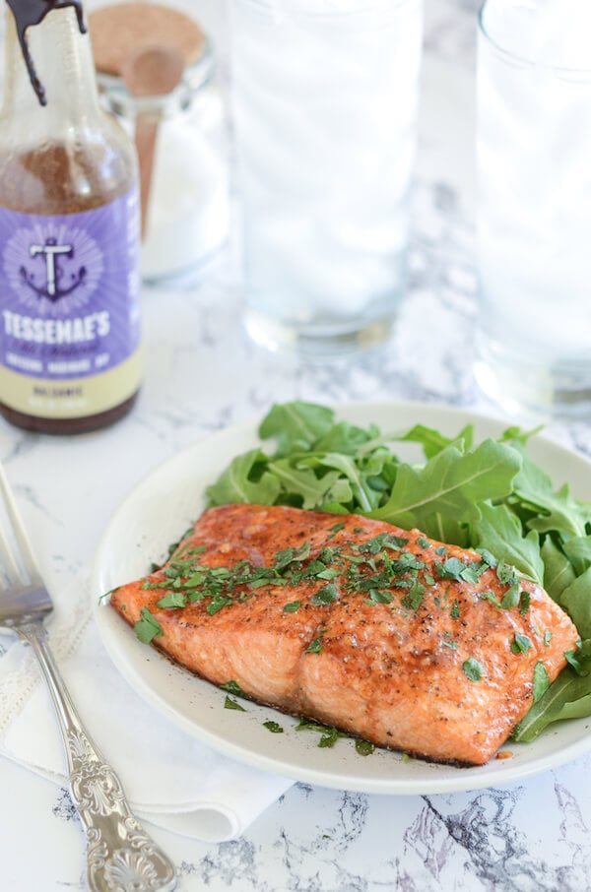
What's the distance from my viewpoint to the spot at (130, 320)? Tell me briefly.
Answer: 73.3 centimeters from the camera.
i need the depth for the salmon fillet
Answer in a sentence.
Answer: I'd estimate 58.4 centimeters.
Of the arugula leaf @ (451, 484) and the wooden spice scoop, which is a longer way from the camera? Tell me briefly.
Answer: The wooden spice scoop, by depth.
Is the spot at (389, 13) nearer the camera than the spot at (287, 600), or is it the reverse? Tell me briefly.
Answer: the spot at (287, 600)
